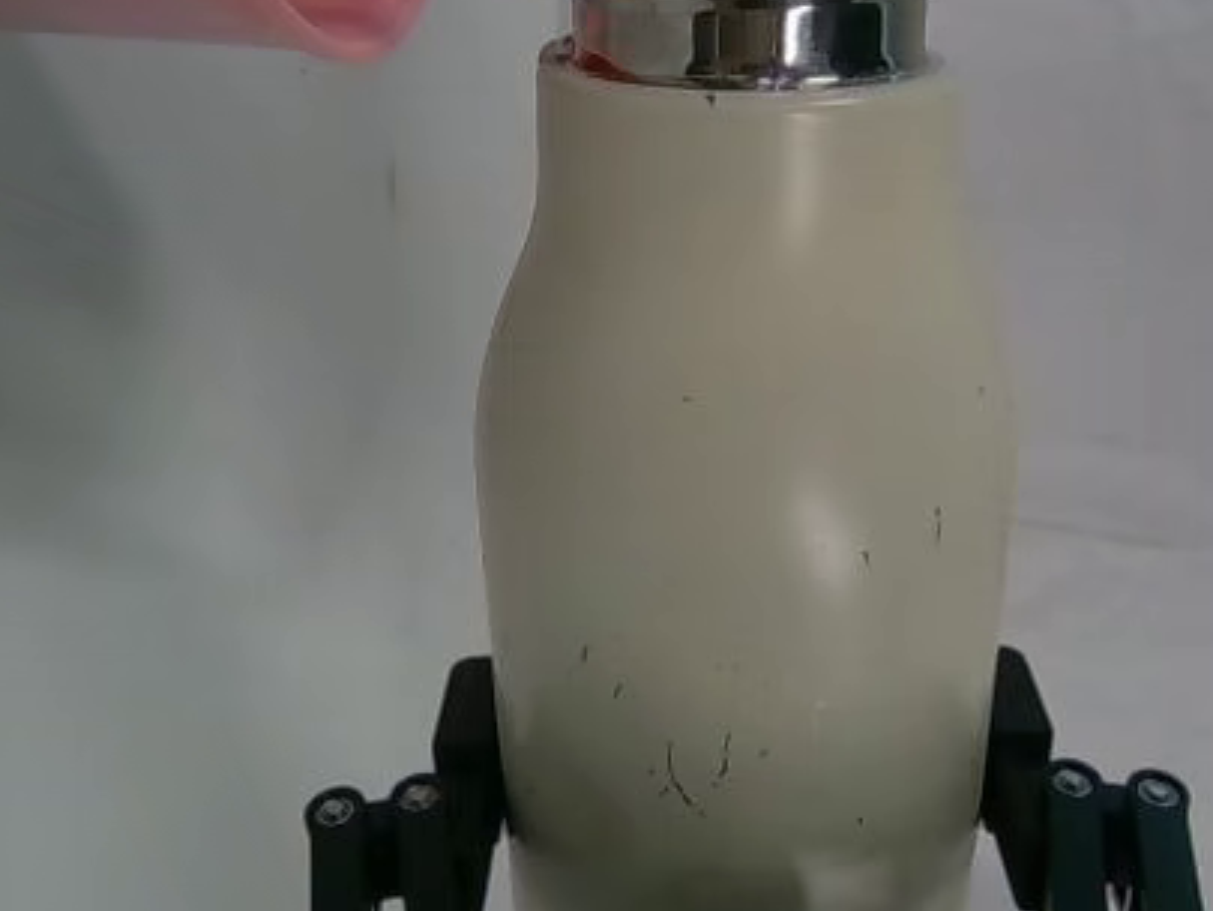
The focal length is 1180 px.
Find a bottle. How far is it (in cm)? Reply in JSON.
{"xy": [747, 454], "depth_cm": 12.8}
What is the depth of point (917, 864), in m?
0.148
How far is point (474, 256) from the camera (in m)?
0.406
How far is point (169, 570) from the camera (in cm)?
24.1
